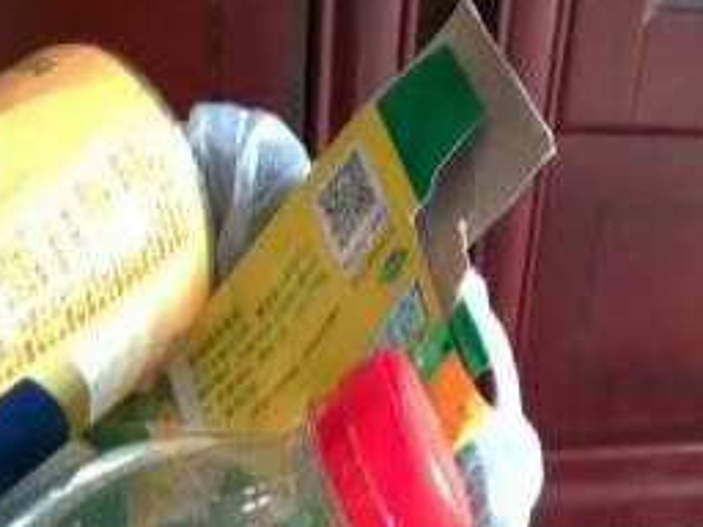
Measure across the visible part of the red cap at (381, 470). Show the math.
True size: about 2.2 cm
Opposite edges: (334, 489), (449, 444)
Apparent size = sqrt((449 - 334)^2 + (489 - 444)^2) = 123 px
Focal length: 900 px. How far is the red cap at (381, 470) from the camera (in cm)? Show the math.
Distance = focal length * true size / apparent size = 900 * 2.2 / 123 = 16.1 cm
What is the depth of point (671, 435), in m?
0.789
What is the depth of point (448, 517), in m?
0.164
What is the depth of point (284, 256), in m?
0.228
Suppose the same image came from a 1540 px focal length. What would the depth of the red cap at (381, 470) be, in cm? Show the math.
Distance = focal length * true size / apparent size = 1540 * 2.2 / 123 = 27.5 cm
